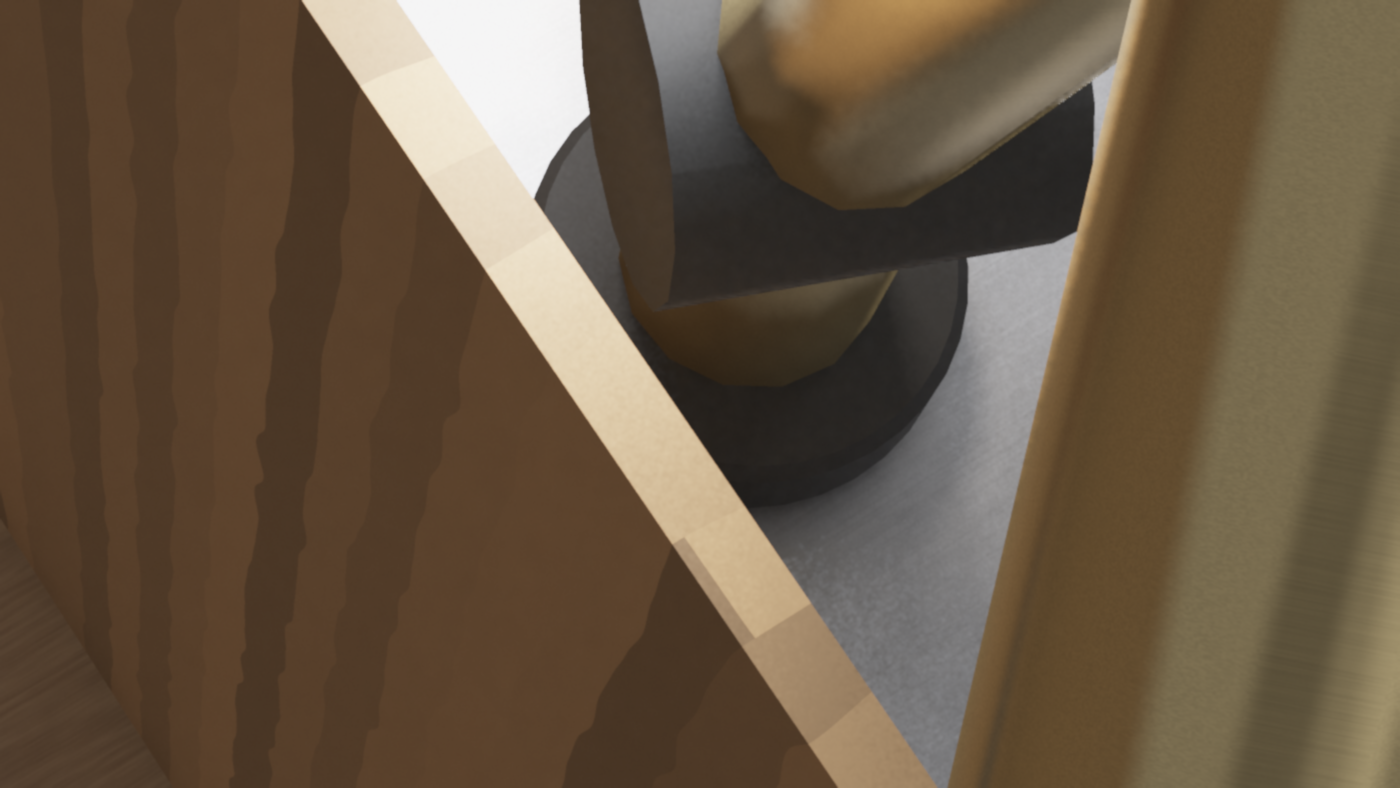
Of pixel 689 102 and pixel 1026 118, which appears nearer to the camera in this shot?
pixel 1026 118

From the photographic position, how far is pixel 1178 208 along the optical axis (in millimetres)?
509

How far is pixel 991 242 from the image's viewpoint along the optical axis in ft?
3.180

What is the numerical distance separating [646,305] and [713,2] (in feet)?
0.569

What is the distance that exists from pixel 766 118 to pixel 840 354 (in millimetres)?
206

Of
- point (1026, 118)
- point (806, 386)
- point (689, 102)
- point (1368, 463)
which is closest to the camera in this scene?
point (1368, 463)

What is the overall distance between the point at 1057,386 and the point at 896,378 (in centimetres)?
57.4

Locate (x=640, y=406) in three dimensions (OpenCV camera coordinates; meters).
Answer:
(-0.014, 0.003, 0.894)

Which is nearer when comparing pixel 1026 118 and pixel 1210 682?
pixel 1210 682

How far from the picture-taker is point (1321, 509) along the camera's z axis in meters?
0.502

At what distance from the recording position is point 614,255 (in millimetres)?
1104

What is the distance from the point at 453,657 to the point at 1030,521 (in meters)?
0.659

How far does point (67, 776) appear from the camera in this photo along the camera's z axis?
1990mm

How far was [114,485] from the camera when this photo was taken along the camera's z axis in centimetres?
160.4

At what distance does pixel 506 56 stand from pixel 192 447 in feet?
0.953

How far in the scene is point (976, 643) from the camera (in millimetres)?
1119

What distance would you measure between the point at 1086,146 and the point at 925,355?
0.556ft

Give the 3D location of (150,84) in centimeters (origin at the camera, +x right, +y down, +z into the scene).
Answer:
(-16.5, -9.3, 111.5)

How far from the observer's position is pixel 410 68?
0.913 metres

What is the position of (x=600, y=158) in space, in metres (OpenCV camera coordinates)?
(-0.027, -0.064, 1.012)

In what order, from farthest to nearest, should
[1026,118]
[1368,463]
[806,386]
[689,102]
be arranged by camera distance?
[806,386], [689,102], [1026,118], [1368,463]

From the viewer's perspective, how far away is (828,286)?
101.5 centimetres
